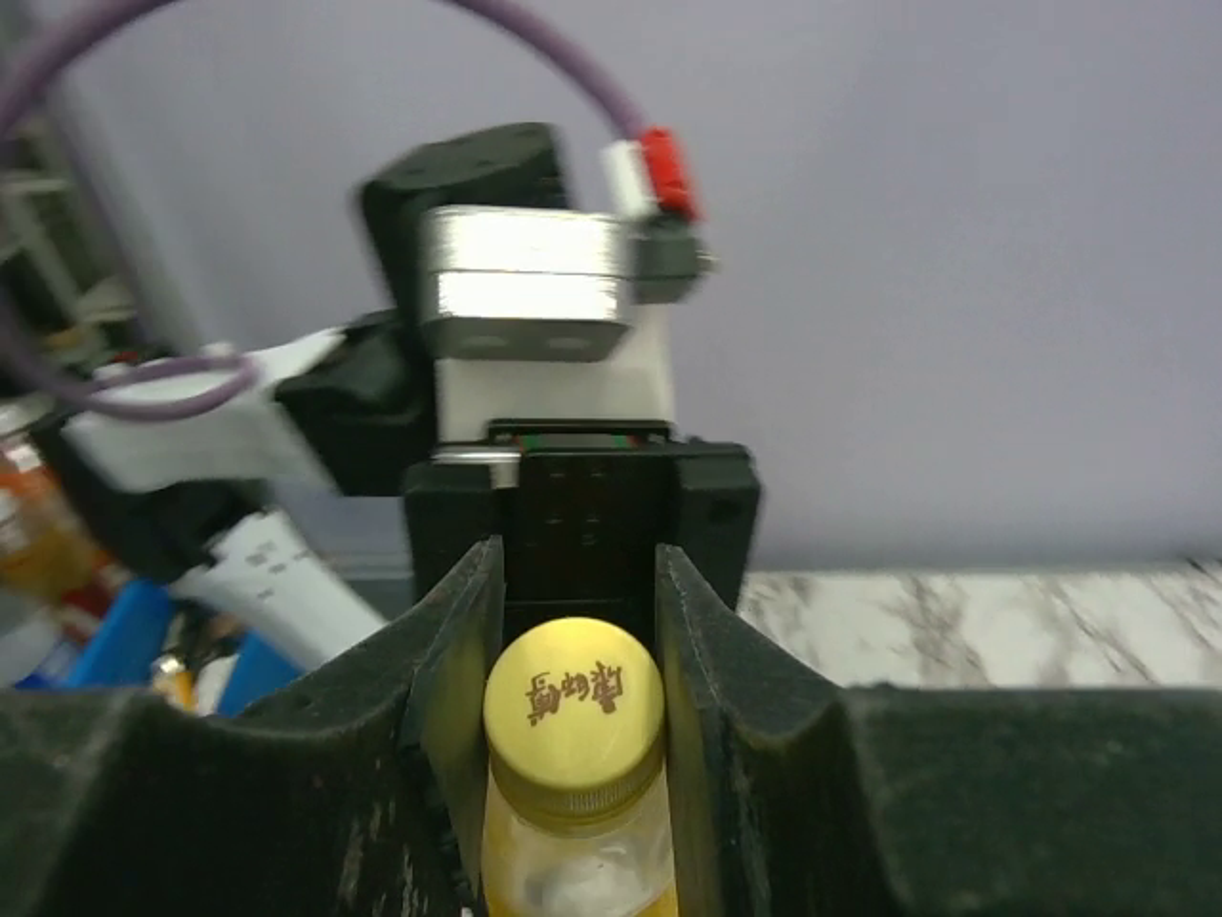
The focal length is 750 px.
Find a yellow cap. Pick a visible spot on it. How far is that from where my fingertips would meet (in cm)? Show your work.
Where the fingertips would meet: at (587, 562), depth ≈ 14.9 cm
Yellow cap: at (575, 705), depth ≈ 9.9 cm
Forward = object depth - fingertip depth = 9.9 - 14.9 = -5.0 cm
Right of the fingertips ≈ 0.0 cm
Down from the fingertips ≈ 1.2 cm
Straight-line distance = √(forward² + right² + down²) = √((-5.0)² + 0.0² + 1.2²) = 5.1 cm
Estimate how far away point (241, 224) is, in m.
0.605
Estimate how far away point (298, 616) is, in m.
0.479
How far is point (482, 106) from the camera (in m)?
0.539
